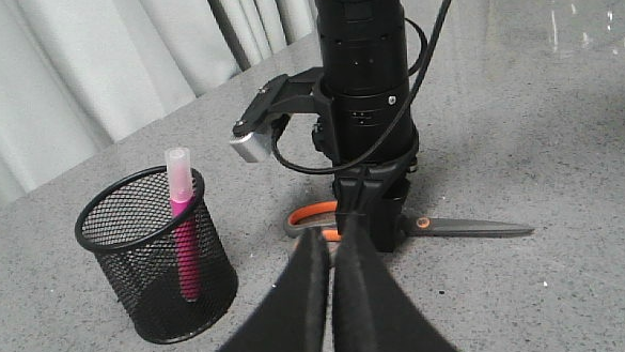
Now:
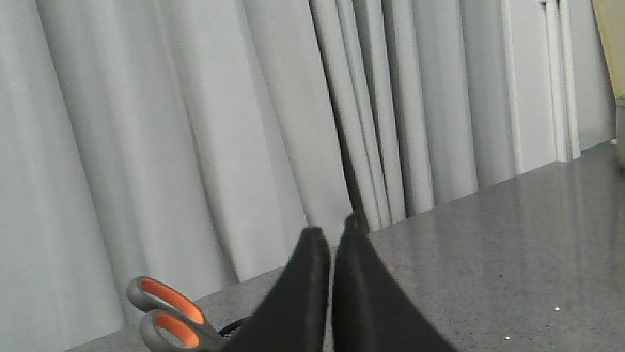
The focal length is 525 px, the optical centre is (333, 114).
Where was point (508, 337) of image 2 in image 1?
hidden
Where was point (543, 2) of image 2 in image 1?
out of view
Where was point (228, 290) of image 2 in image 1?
[103, 153]
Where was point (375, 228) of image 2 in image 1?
[255, 59]
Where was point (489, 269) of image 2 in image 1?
hidden
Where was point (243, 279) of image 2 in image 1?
[116, 138]
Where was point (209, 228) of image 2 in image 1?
[62, 91]
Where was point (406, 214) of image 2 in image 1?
[286, 41]
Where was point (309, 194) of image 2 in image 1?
[174, 36]
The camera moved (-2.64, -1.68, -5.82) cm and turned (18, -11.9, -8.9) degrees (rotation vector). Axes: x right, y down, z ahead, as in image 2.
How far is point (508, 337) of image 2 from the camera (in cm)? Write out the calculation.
Same point in image 1: hidden, so can't triangulate
Depth by eye ≈ 54.0 cm
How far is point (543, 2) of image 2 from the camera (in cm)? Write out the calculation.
Same point in image 1: out of view, so can't triangulate
Depth by eye ≈ 109.0 cm
